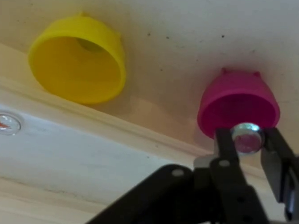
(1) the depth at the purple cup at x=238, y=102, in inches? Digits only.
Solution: 9.9
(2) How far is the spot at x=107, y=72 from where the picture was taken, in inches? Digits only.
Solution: 9.0
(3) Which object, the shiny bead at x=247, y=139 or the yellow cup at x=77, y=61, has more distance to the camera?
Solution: yellow cup
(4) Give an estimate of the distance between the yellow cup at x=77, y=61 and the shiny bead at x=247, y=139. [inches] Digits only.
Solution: 5.1
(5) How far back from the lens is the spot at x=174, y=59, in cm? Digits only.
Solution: 24.0
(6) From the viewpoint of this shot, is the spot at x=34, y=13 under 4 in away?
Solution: no
